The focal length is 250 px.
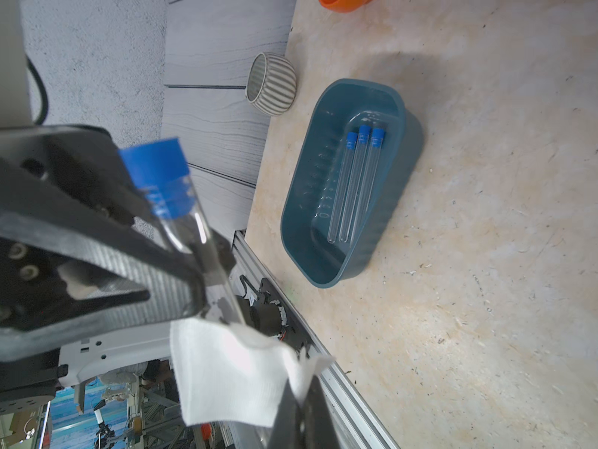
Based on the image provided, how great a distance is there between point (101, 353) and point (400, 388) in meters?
0.375

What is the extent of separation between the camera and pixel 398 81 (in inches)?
13.03

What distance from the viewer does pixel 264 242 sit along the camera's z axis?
59.8 centimetres

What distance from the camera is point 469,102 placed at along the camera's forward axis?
262 millimetres

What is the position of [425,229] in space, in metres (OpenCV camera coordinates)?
(0.148, 0.006, 0.291)

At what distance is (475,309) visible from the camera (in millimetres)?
245

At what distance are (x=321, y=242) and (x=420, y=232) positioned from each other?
0.168m

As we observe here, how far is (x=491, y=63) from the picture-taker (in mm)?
249

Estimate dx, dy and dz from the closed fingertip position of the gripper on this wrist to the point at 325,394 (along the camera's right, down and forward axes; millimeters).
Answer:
(42, 209, 313)

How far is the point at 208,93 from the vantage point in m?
0.535

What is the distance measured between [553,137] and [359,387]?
13.55 inches

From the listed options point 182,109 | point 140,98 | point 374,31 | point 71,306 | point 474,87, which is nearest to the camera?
point 71,306

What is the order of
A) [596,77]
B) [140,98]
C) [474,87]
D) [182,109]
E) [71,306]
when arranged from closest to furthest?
[71,306] → [596,77] → [474,87] → [140,98] → [182,109]

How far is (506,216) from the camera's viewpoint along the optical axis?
9.08 inches

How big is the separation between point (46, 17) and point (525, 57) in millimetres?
619

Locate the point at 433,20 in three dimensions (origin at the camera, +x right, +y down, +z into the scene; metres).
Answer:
(0.155, -0.217, 0.298)

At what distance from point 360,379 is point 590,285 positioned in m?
0.271

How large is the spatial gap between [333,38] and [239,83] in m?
0.222

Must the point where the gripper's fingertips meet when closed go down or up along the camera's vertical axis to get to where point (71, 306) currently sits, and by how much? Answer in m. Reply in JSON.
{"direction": "up", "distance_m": 0.031}

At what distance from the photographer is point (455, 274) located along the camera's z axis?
0.262m

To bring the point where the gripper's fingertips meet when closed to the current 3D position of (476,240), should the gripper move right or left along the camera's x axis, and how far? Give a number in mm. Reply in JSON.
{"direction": "right", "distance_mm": 176}

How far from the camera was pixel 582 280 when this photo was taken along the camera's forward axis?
18.9 cm

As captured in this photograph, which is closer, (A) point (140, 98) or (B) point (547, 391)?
(B) point (547, 391)

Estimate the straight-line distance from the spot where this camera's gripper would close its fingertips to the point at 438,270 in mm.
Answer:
239

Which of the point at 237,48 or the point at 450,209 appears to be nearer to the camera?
the point at 450,209

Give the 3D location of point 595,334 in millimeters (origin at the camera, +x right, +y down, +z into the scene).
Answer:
(225, 78, 181)

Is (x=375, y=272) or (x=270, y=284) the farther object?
(x=270, y=284)
